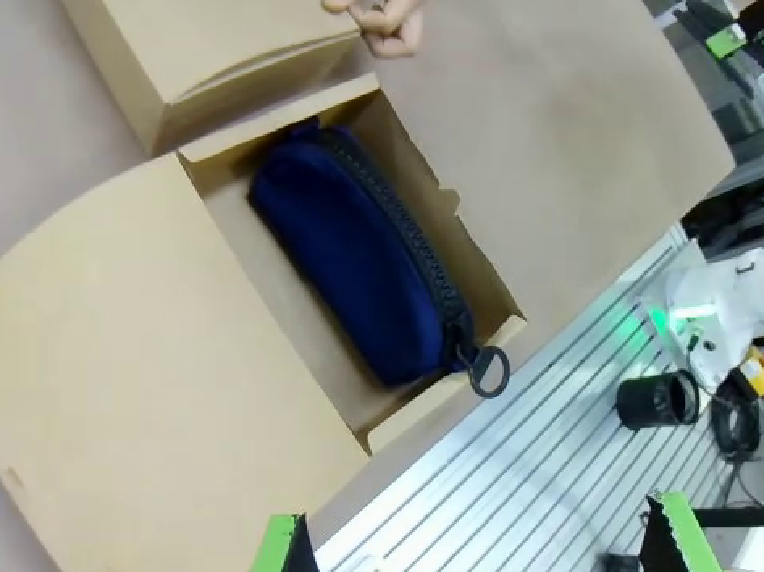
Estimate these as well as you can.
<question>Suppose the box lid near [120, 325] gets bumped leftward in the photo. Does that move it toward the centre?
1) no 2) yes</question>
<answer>1) no</answer>
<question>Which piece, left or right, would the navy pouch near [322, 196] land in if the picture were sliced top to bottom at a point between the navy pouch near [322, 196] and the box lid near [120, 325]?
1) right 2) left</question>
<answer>1) right</answer>
